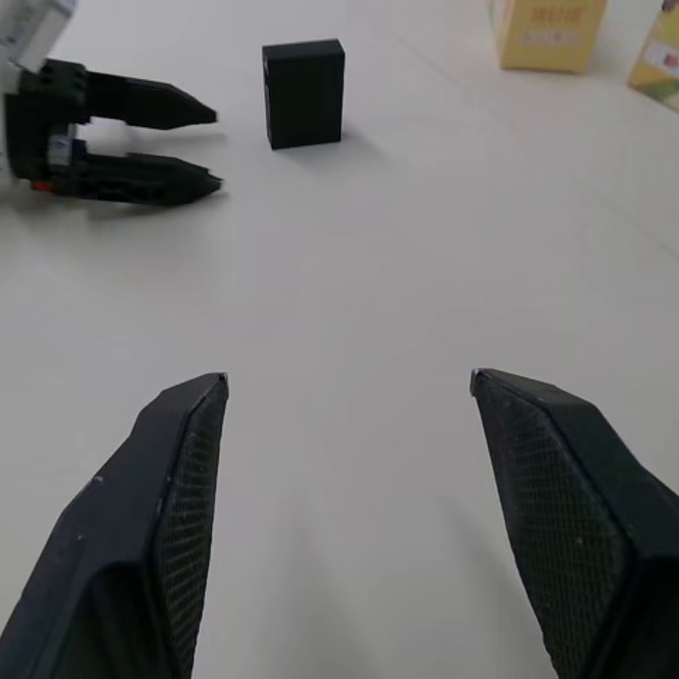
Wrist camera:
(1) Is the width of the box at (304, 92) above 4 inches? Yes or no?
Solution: No
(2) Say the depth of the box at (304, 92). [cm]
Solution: 31.9 centimeters
